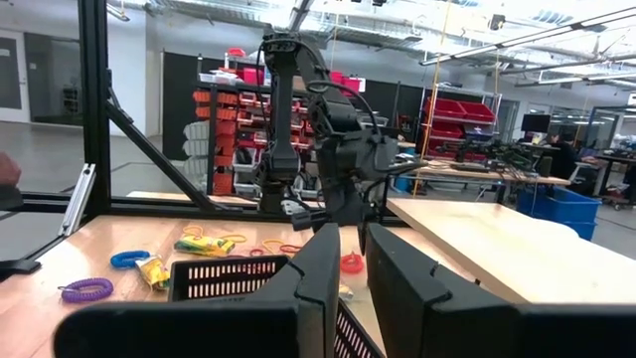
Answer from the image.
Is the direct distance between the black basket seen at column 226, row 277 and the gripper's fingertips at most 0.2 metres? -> No.
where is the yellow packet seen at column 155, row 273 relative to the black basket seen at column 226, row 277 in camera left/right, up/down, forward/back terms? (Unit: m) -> Left: 0.099 metres, then up: 0.003 metres, then forward: 0.007 metres.
